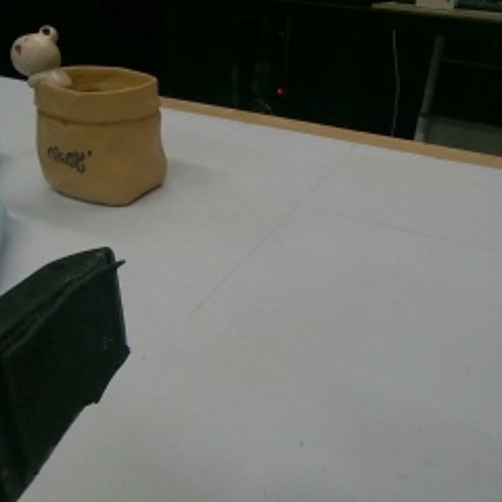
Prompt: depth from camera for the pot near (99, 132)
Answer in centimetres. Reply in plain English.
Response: The estimated depth of the pot near (99, 132) from the camera is 28 centimetres.

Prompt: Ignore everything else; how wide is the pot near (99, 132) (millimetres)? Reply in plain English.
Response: Side to side, the width of the pot near (99, 132) is about 79 millimetres.

